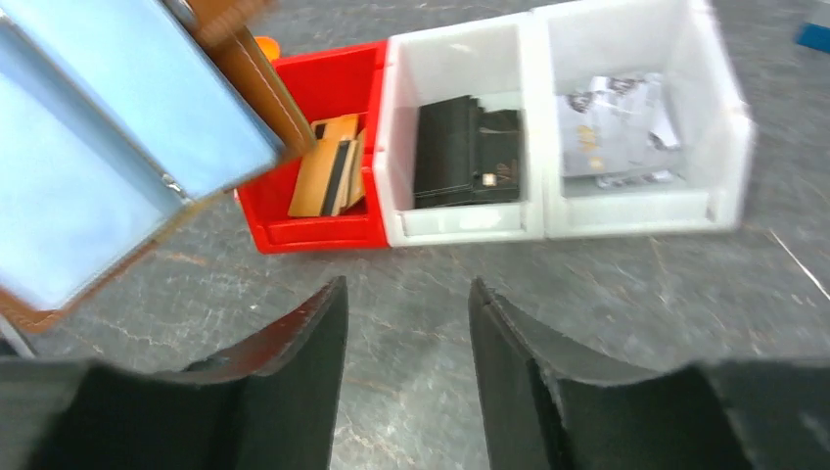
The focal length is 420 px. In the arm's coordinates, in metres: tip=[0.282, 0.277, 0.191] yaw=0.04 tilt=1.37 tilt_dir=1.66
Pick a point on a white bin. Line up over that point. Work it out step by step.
White bin: pixel (474, 58)
Spot straight below the gripper: (475, 371)
Offset right in the picture ≈ 0.024 m
Offset up in the picture ≈ 0.255 m
Picture right, in the arm's axes = (cos(yaw), sin(yaw)) = (cos(0.04), sin(0.04)) = (0.999, 0.040)
Picture up, in the arm's axes = (-sin(yaw), cos(yaw)) = (-0.040, 0.999)
Move = offset right * picture right + offset up * picture up = 0.024 * (0.999, 0.040) + 0.255 * (-0.040, 0.999) = (0.014, 0.256) m
New position = tip + move = (0.282, 0.277) + (0.014, 0.256) = (0.296, 0.533) m
Distance to move = sqrt(0.014^2 + 0.256^2) = 0.256 m
Lined up to begin with (within 0.02 m)? 0.256 >= 0.02, so no
